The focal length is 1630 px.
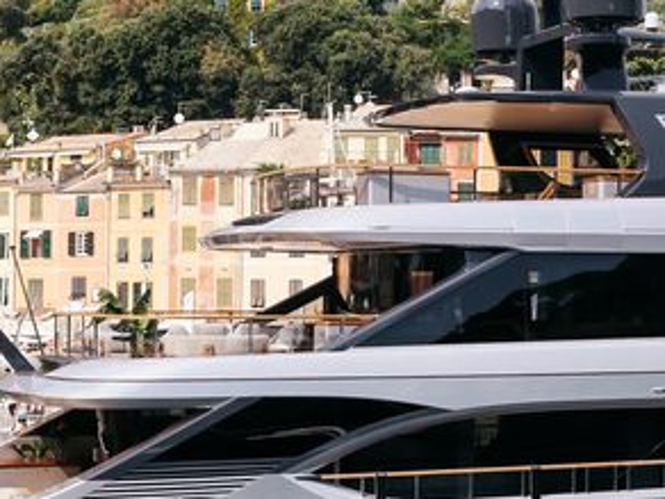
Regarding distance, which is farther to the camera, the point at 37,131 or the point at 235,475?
the point at 37,131

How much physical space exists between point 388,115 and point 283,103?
56432 mm

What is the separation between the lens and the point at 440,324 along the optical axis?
16125 millimetres

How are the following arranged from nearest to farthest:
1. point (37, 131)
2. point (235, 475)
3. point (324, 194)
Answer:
point (235, 475) < point (324, 194) < point (37, 131)

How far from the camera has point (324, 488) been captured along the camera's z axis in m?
15.4

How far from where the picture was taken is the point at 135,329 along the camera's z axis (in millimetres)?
18359

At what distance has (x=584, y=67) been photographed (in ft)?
63.4

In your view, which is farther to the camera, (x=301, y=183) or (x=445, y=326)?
(x=301, y=183)

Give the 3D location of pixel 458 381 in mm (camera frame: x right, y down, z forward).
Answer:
(1221, 1274, 15724)

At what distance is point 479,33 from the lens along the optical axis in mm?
21294

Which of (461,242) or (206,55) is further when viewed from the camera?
(206,55)

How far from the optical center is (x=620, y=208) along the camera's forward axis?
16.8 metres

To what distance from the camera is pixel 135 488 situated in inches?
600

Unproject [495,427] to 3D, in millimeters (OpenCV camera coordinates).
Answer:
(1596, 1742, 15949)

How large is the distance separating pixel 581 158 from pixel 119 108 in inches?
2318

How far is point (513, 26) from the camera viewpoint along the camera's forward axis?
68.5 feet

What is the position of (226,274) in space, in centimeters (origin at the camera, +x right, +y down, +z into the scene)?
(-324, 77, 5143)

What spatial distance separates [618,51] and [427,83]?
56782mm

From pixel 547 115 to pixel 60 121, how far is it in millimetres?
61613

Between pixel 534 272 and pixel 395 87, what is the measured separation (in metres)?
59.8

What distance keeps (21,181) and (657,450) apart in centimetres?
4434

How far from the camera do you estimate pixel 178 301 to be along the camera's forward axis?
171 feet

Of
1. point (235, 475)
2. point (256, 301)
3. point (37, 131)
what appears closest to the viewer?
point (235, 475)
